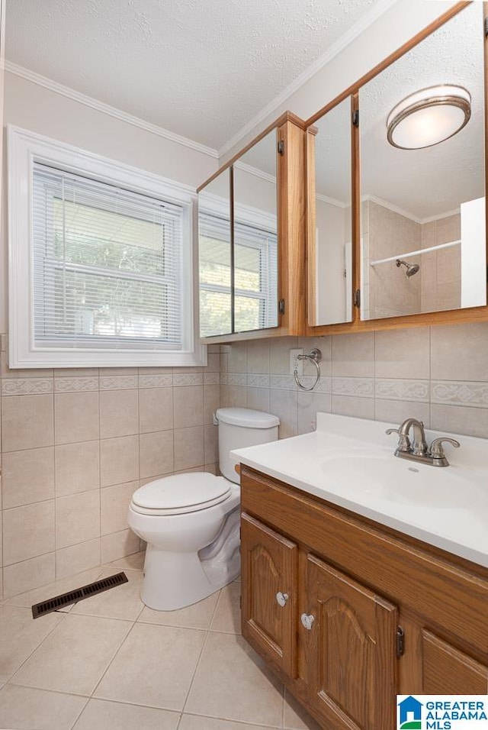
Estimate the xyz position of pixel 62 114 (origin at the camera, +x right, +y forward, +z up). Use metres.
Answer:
(-0.92, 1.73, 1.27)

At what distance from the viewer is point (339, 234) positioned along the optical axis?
1333 mm

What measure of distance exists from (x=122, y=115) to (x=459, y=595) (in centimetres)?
246

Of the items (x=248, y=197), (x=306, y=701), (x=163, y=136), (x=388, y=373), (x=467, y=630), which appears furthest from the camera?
(x=163, y=136)

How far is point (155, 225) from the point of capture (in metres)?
2.08

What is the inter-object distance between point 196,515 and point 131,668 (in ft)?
1.84

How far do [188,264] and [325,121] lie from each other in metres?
1.11

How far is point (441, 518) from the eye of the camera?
29.1 inches

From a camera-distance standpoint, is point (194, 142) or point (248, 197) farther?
point (194, 142)

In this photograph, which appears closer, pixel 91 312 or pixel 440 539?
pixel 440 539

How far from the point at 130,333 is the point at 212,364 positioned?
57 cm

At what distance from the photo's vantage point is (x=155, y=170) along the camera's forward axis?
2.03 m

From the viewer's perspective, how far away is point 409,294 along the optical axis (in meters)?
1.13

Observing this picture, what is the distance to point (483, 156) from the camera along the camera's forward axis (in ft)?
3.12

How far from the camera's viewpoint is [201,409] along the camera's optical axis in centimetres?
223

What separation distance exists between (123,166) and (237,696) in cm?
243

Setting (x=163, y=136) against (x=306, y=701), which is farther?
(x=163, y=136)

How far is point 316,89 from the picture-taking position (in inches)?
63.2

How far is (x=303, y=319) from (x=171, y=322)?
3.22 feet

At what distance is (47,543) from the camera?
1.71m

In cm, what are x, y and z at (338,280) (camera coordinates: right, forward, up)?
(37, 134, 33)

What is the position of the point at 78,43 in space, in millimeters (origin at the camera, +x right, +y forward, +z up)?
(-720, 1488, 1402)

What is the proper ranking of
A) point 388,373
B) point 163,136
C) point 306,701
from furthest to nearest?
point 163,136 > point 388,373 > point 306,701
